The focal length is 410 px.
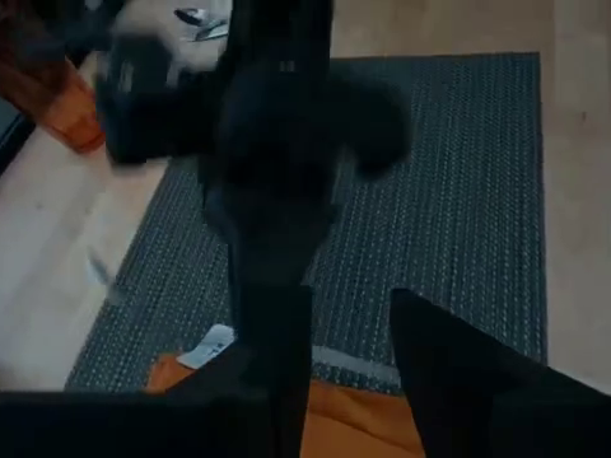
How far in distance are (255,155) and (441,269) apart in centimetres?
19.9

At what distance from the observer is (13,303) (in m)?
0.399

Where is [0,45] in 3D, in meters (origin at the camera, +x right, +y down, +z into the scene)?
(-0.284, -0.172, 0.387)

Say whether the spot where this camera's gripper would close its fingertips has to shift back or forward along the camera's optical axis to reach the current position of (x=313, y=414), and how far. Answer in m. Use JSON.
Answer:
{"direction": "forward", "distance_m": 0.167}

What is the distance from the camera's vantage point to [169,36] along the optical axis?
57.8 centimetres

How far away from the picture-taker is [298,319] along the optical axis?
0.274 ft

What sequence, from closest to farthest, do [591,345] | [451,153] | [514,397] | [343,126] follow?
[514,397] → [343,126] → [591,345] → [451,153]

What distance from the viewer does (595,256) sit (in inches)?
11.35

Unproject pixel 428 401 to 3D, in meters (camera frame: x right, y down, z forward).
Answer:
(0.024, 0.034, 0.080)

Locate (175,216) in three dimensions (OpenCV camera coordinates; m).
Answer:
(-0.127, -0.012, 0.403)

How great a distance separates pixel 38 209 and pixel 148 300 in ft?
0.672

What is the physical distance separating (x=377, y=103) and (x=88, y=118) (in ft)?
1.411

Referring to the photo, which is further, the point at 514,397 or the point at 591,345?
the point at 591,345

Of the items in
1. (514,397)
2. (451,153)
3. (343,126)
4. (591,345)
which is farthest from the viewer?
(451,153)

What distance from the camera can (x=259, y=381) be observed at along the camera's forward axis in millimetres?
60

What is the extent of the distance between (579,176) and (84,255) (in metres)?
0.450

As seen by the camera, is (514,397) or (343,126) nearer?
(514,397)

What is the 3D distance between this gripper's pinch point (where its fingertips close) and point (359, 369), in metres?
0.197

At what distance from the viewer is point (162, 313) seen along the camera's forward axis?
1.151 ft

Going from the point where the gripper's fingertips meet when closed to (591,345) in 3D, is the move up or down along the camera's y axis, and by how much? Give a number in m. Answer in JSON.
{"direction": "down", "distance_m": 0.055}

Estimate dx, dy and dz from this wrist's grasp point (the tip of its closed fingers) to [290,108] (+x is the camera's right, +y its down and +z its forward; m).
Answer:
(-0.017, -0.058, 0.020)

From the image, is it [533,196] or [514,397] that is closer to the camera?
[514,397]

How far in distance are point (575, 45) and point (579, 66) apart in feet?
0.098

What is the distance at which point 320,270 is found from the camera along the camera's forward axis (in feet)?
1.100

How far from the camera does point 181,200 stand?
1.348 feet

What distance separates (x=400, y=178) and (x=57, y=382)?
33.7cm

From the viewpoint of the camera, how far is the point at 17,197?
47.8 centimetres
